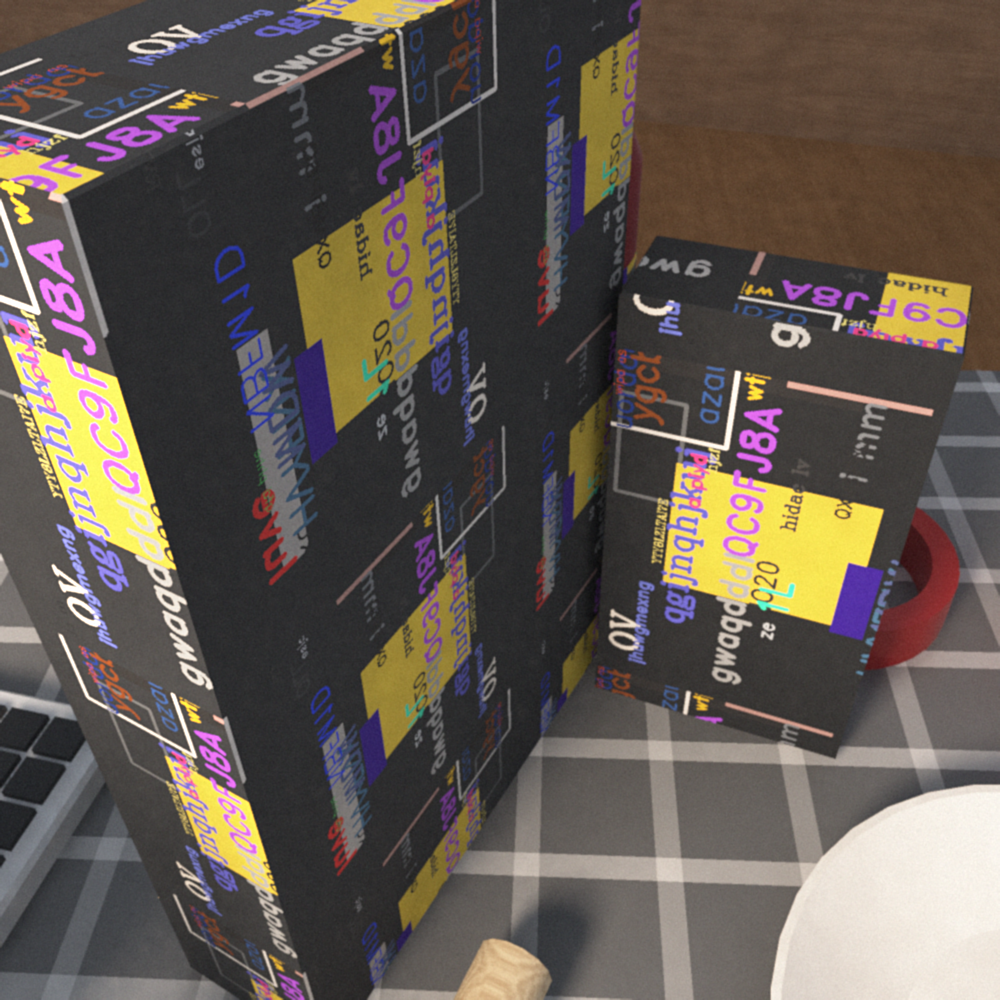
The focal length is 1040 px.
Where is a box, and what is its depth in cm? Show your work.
Location: (765, 479)
Endpoints: (608, 474), (910, 523)
Apparent span = √((910 − 608)² + (523 − 474)²) = 306 px
Real span ≈ 9.7 cm
Distance = focal length × real span ÷ apparent span = 1040 × 9.7 ÷ 306 = 33.0 cm
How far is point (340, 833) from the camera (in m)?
0.279
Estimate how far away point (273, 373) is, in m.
0.191
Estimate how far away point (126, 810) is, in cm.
28.2
